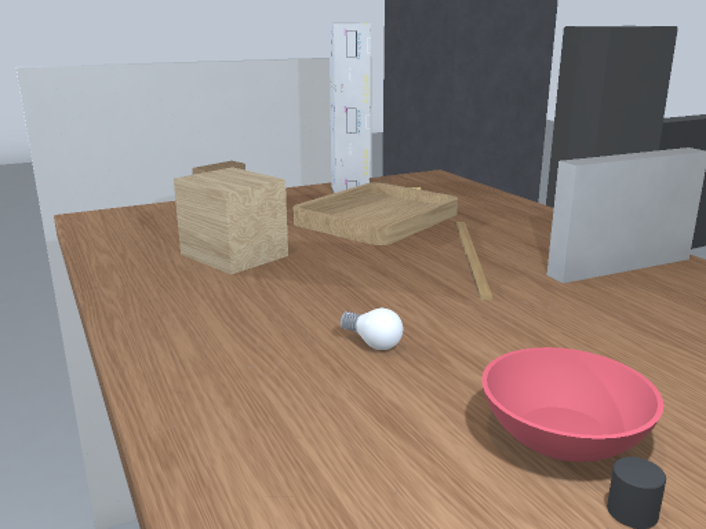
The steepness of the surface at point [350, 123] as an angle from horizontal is 90 degrees.
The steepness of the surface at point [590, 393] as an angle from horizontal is 50 degrees.
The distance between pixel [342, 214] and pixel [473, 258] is 203 mm.
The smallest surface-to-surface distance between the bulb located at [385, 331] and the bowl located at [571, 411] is 90 mm.
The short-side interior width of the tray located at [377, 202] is 126 mm.
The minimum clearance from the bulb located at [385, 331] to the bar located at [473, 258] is 113 mm.
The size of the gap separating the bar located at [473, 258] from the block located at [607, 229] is 61 mm.
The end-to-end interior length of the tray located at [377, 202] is 156 mm.
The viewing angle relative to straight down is 70 degrees.
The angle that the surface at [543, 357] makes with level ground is 69 degrees.
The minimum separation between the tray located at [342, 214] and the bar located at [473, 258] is 21 mm.
